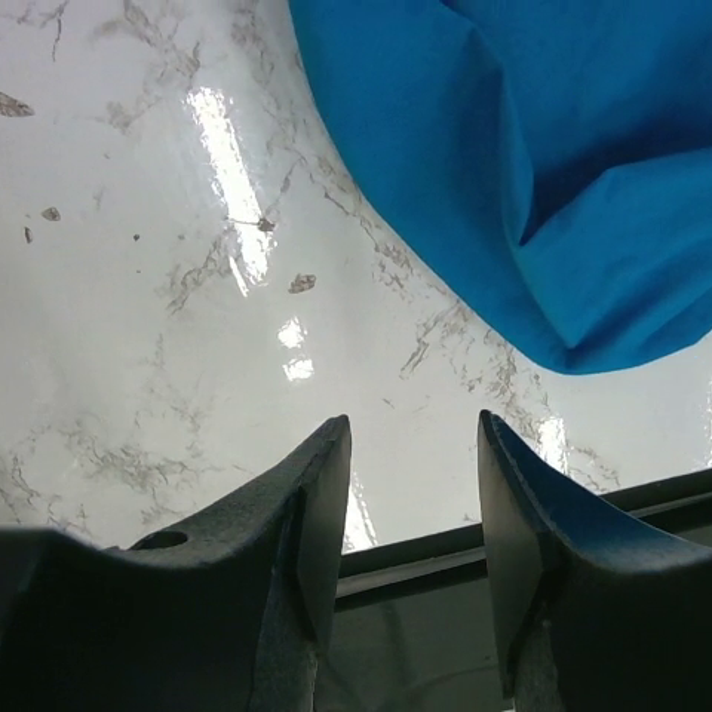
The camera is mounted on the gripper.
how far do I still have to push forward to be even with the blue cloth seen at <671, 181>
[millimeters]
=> 73 mm
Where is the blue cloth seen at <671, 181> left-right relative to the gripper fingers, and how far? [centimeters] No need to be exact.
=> Right by 8 cm
